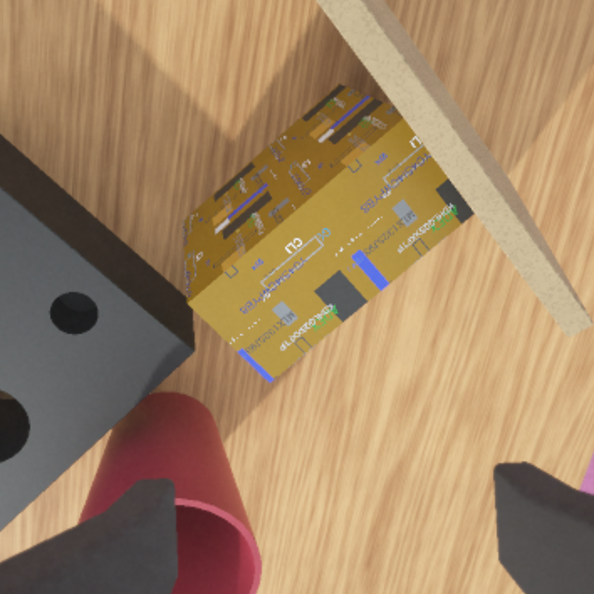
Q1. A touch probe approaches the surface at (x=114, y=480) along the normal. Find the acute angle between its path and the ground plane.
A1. roughly 7°

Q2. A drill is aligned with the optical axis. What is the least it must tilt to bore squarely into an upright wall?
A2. roughly 64°

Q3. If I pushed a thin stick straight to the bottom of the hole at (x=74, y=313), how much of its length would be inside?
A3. roughly 0.9 inches

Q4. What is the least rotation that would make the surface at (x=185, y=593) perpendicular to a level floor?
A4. roughly 7°

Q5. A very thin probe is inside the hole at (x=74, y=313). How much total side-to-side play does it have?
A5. roughly 0.8 inches

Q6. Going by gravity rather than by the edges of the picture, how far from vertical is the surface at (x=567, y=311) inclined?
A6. roughly 74°

